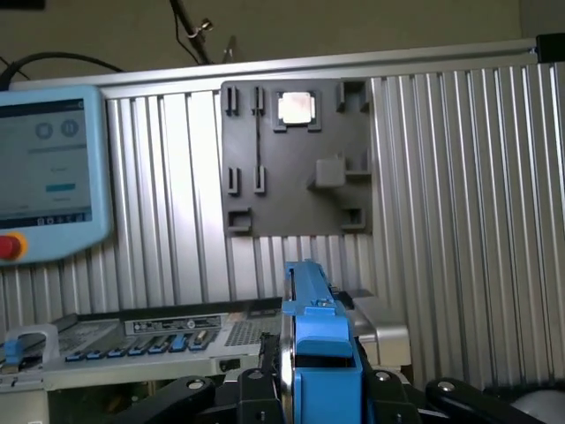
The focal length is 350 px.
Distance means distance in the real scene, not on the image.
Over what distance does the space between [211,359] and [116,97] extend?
385mm

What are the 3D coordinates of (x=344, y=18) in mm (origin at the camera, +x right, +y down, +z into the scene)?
(245, -771, 1343)

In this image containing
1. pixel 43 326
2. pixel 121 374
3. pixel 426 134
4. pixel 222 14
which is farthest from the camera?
pixel 222 14

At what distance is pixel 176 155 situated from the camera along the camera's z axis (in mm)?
488

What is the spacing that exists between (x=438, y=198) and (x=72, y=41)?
1.493 meters

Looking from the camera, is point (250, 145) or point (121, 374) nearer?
point (121, 374)

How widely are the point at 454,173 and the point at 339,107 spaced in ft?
0.619

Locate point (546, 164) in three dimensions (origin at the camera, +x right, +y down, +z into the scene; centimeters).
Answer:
(37.8, -7.3, 49.0)

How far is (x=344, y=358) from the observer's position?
11.4 cm

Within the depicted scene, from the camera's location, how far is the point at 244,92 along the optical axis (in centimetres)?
48.0

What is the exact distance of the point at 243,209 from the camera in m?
0.446

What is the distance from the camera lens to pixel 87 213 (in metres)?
0.451

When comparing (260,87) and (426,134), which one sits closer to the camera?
(260,87)

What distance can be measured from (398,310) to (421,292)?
41 millimetres

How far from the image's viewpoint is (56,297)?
1.583 ft

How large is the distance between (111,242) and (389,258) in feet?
1.285

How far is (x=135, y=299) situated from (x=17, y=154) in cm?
25.0

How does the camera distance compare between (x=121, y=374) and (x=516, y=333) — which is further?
(x=516, y=333)

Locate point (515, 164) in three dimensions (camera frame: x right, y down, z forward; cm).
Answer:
(33.2, -7.3, 49.0)

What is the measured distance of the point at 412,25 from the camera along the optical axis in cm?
134.9

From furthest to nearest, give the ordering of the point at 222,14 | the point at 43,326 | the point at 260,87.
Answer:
1. the point at 222,14
2. the point at 260,87
3. the point at 43,326

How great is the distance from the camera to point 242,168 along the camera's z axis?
1.572ft

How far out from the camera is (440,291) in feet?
1.608
